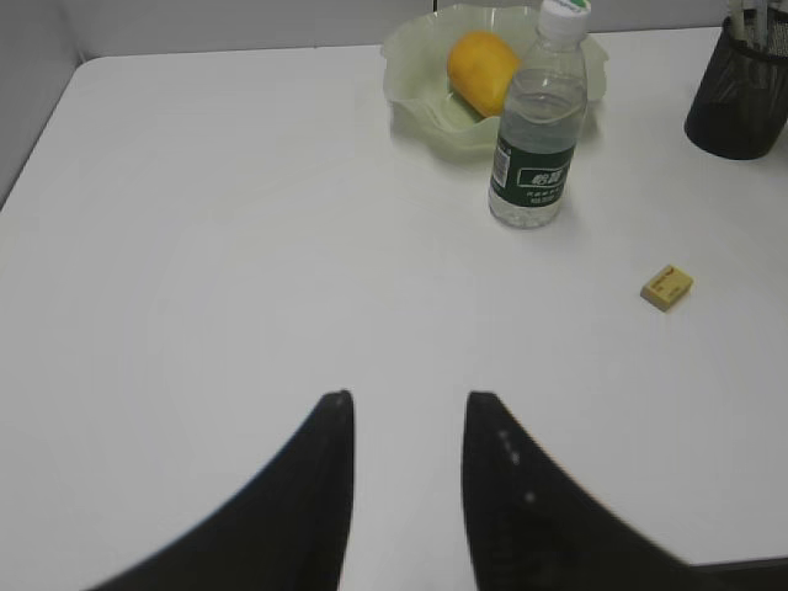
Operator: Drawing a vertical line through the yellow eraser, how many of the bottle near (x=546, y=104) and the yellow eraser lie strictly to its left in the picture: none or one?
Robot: one
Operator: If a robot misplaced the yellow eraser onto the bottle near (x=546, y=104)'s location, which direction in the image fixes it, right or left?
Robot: right
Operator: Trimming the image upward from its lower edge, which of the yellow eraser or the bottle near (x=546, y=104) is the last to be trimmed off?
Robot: the bottle
